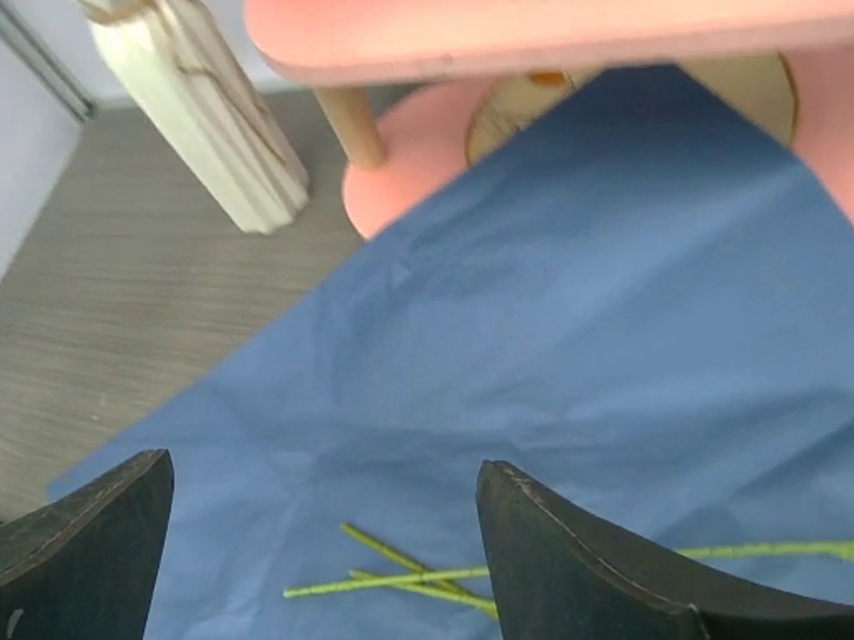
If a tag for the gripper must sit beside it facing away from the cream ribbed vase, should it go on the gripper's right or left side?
right

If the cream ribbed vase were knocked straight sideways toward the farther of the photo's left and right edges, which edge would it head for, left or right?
right

